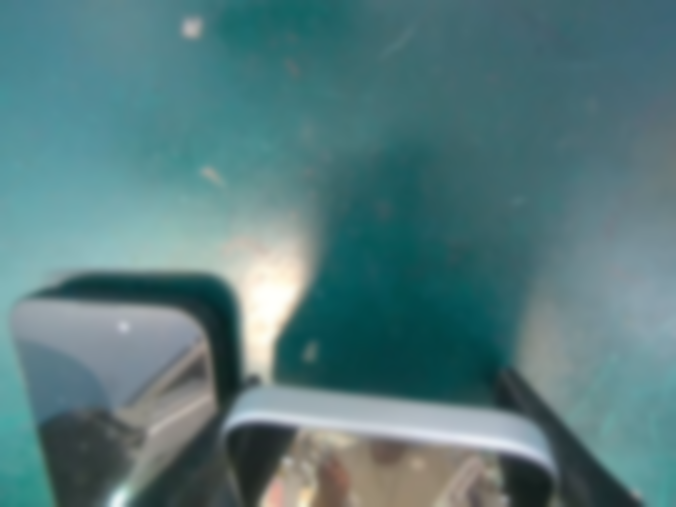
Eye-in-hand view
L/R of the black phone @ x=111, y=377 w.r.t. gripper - Left.
